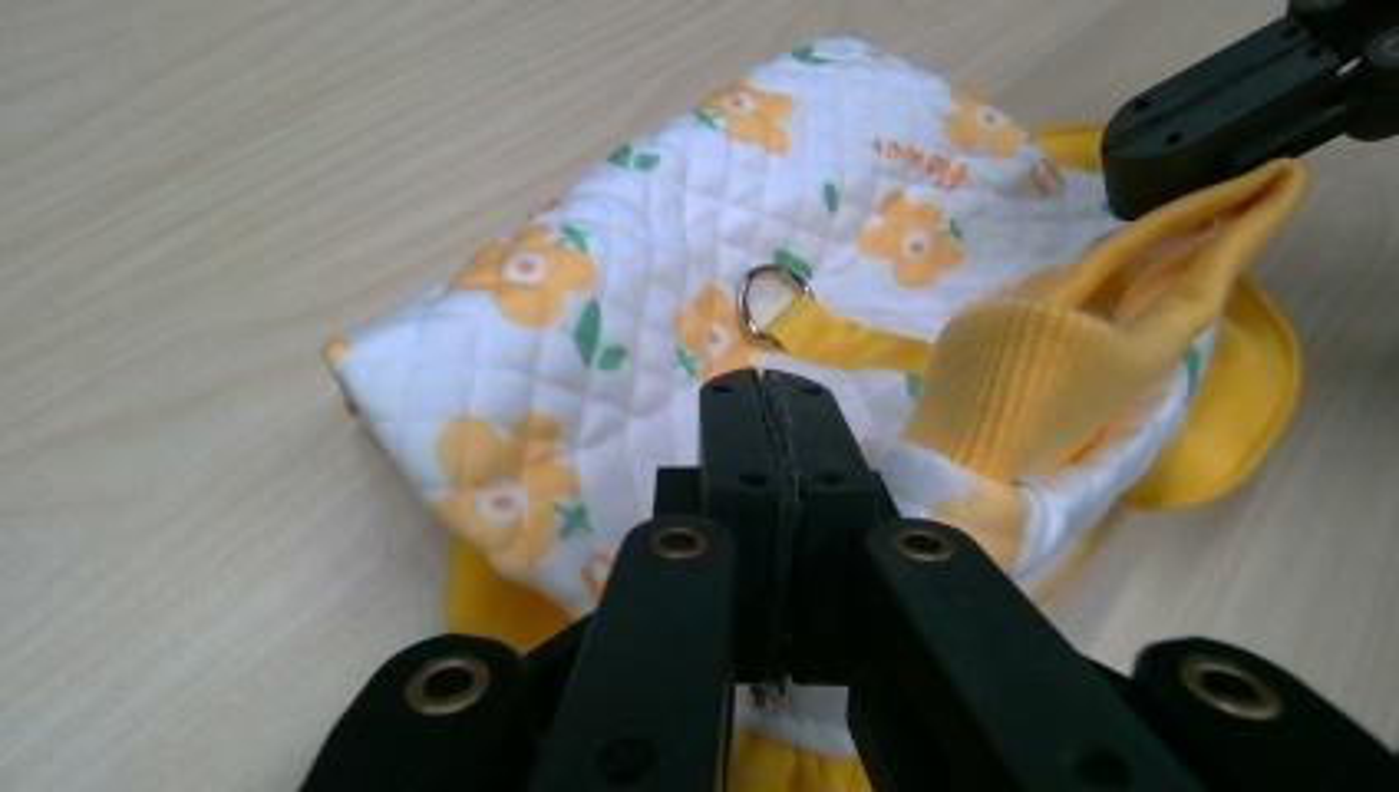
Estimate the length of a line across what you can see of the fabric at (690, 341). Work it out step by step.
Actual span: about 14.9 cm
Endpoints: (341, 384), (1235, 276)
Apparent span = sqrt((1235 - 341)^2 + (384 - 276)^2) = 900 px
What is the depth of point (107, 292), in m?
0.176
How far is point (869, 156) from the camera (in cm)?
20.2
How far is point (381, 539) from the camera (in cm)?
15.4
